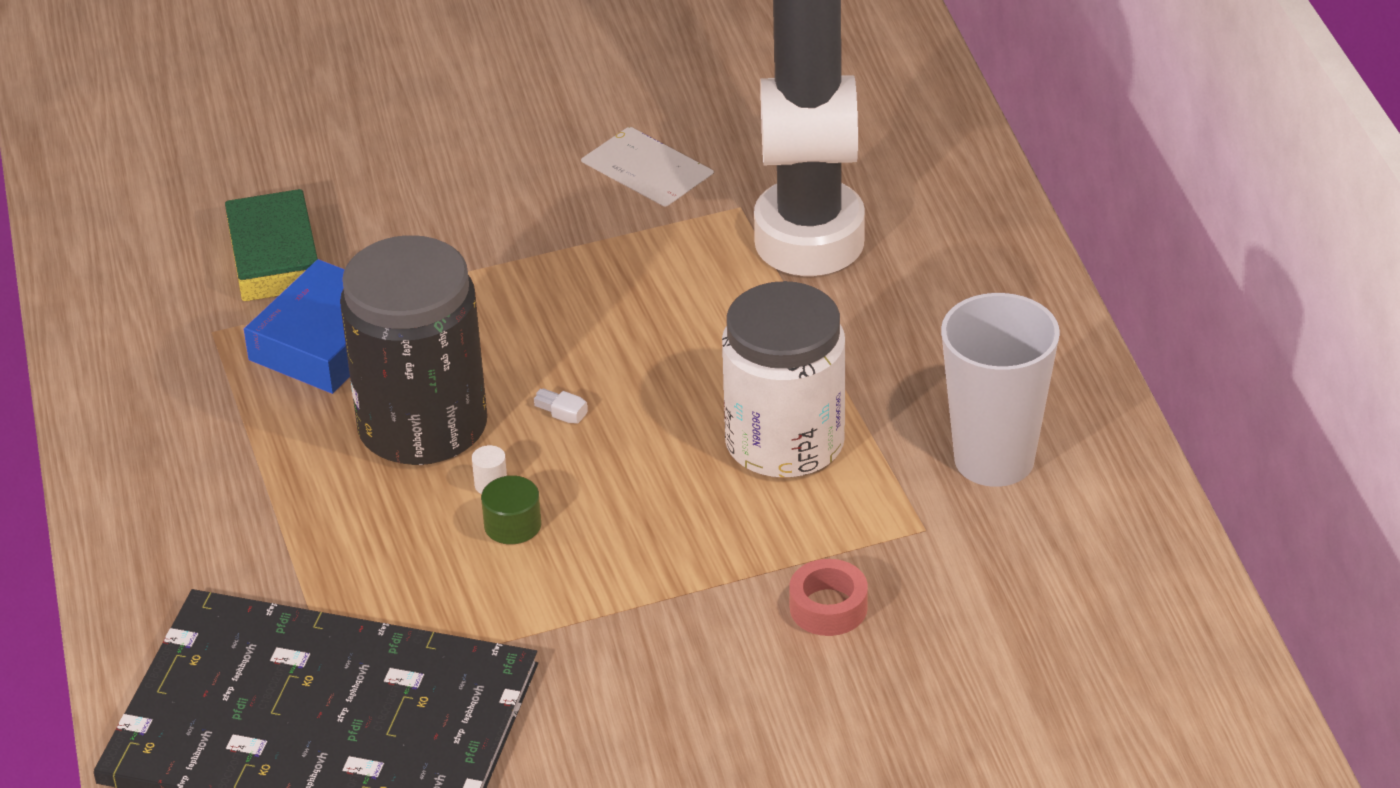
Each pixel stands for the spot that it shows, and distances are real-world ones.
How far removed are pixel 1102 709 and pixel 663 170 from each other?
602 mm

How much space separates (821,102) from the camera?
2129 millimetres

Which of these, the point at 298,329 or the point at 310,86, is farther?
the point at 310,86

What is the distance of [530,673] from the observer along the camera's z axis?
1.929 m

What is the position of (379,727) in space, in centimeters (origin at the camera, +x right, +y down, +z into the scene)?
(-19.2, 20.0, 188.5)

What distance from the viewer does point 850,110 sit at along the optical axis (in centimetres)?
212.9

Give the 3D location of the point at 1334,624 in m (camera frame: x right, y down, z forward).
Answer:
(0.452, 0.164, 2.244)

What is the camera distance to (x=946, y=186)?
2.278 m

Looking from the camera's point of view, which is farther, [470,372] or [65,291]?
[65,291]

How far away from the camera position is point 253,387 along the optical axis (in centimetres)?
213.4

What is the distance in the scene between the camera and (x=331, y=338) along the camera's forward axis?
83.63 inches

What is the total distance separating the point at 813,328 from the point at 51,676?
1128 millimetres

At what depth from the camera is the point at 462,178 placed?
2.302 metres

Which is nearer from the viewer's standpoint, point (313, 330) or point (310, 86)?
point (313, 330)

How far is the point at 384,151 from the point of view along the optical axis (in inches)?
91.68

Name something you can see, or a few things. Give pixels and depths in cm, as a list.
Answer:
- jar [784,379]: 198.9 cm

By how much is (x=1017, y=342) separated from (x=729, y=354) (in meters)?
0.188

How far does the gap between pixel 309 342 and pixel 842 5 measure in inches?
22.31
